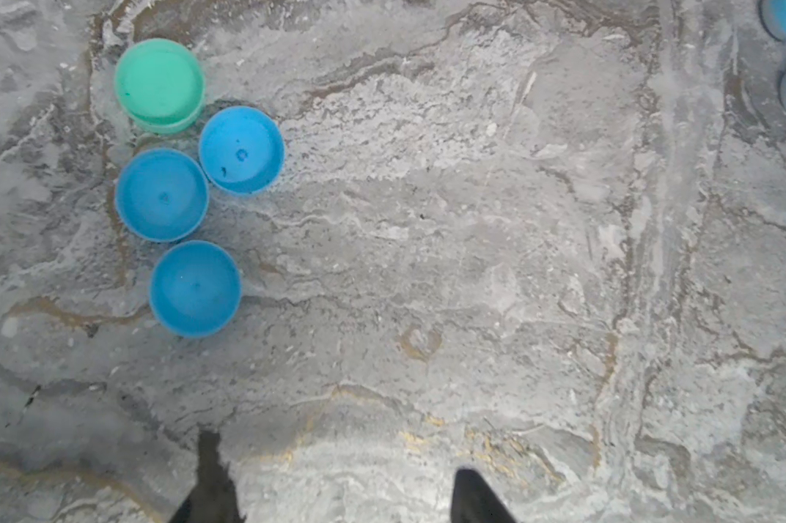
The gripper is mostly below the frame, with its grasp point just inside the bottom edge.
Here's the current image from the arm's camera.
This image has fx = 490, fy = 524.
Up or down in image to aim the fingers at the blue cap at (160,188) - up
required end effector move to reach the green cap at (156,72) - 5.8 centimetres to the left; 5.7 centimetres up; 9.4 centimetres forward
forward gap from the jaw tips along the gripper's axis to the blue cap at (160,188) - 7.5 centimetres
lateral correction for the blue cap at (160,188) - 5.5 centimetres to the left
